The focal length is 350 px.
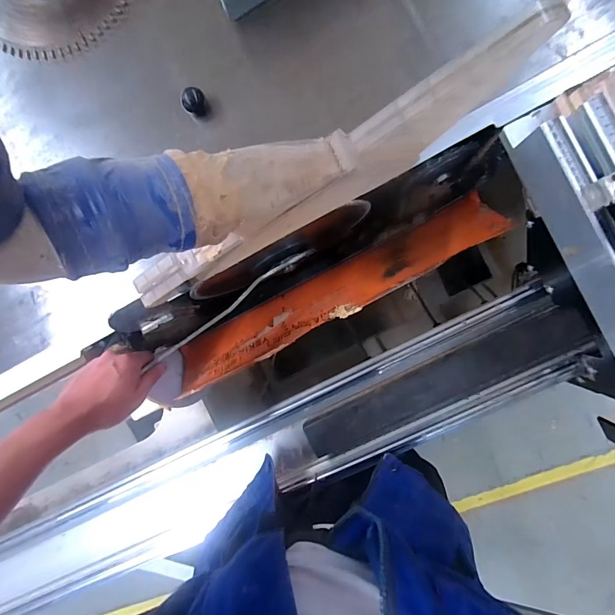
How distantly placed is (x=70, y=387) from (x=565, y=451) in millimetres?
1352

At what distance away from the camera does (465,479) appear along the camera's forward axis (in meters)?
1.252

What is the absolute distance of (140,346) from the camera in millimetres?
605

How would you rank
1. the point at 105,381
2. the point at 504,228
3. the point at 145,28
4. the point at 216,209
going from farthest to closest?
1. the point at 504,228
2. the point at 145,28
3. the point at 105,381
4. the point at 216,209

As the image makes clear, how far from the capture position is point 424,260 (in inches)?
22.80

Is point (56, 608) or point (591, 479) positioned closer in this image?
point (56, 608)

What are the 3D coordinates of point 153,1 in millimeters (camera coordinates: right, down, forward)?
(-204, -404, 462)

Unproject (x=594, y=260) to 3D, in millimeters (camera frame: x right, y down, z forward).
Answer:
(302, -50, 367)

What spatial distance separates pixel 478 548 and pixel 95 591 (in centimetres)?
123.6

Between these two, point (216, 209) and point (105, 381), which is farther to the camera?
point (105, 381)

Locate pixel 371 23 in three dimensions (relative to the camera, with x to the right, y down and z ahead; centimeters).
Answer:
(8.1, -36.0, 44.2)

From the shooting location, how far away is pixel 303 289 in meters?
0.678

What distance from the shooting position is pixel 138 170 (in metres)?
0.177

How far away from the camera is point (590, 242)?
1.184 feet

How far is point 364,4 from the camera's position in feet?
1.475

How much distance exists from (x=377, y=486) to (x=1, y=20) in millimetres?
824

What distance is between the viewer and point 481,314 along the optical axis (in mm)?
540

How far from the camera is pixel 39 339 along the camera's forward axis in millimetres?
516

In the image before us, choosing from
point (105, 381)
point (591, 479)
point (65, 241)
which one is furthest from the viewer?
point (591, 479)

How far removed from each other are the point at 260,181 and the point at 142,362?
0.337 metres

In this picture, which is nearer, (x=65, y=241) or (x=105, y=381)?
(x=65, y=241)

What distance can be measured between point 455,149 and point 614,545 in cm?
137.4

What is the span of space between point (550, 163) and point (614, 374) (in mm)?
278
